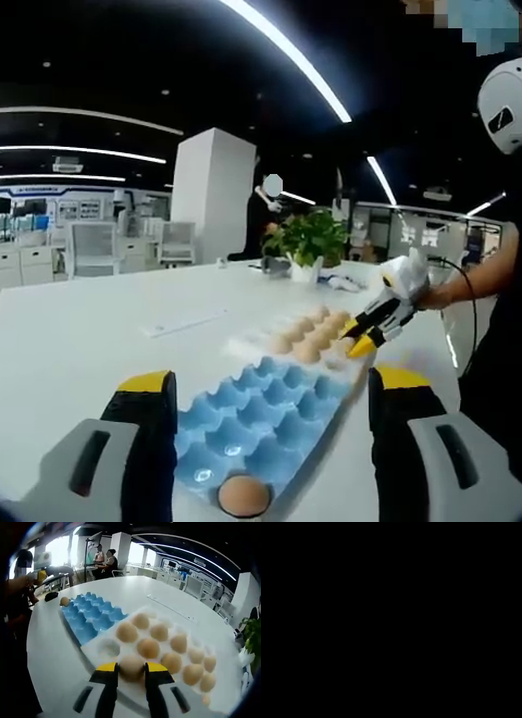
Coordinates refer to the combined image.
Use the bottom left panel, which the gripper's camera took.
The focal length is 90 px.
How far from the camera would you say pixel (117, 555) is? A rough figure will do. Reply in plain English.
=> It's roughly 3146 mm from the lens.
how much further is pixel (163, 605) than the egg @ (131, 667) from the cam
A rough figure will do. Reply in plain English.
=> Depth difference is 286 mm.
What's farther from the viewpoint: pixel (167, 679) or the blue tray @ (91, 618)? Reply in plain English.
=> The blue tray @ (91, 618) is farther.
